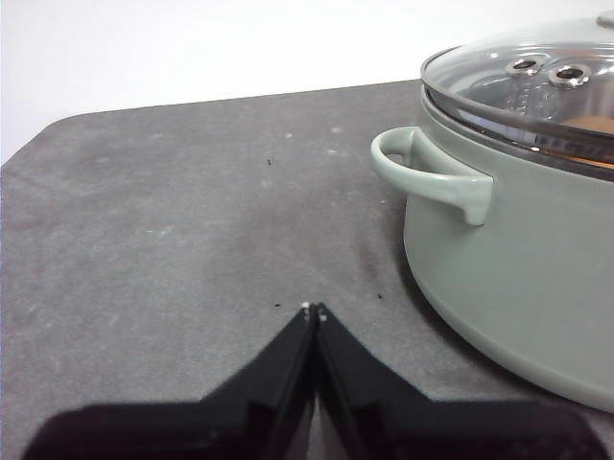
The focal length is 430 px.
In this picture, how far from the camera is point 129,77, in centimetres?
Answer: I'd estimate 68.7 centimetres.
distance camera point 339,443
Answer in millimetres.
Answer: That's 86 millimetres.
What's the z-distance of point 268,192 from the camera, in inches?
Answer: Close to 17.4 inches.
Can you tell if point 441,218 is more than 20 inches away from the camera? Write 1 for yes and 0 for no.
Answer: 0
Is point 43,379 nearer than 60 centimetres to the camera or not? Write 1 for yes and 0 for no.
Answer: 1
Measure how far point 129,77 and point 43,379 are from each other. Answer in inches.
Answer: That's roughly 21.7 inches.
